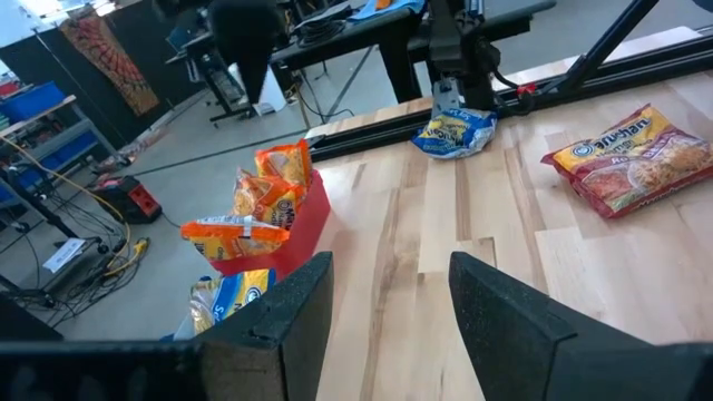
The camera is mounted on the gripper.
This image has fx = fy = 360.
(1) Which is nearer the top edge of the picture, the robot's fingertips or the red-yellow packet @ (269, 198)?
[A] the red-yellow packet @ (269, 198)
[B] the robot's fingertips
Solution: A
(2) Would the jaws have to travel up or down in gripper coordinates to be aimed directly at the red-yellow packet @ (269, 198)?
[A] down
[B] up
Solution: A
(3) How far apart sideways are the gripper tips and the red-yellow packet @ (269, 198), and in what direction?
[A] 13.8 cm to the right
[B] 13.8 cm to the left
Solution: B
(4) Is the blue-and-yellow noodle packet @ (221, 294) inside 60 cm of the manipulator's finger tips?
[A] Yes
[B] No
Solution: A
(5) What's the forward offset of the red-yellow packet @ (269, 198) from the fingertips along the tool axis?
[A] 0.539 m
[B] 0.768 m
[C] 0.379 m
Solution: C
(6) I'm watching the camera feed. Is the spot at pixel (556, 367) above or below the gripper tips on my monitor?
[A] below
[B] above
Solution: A
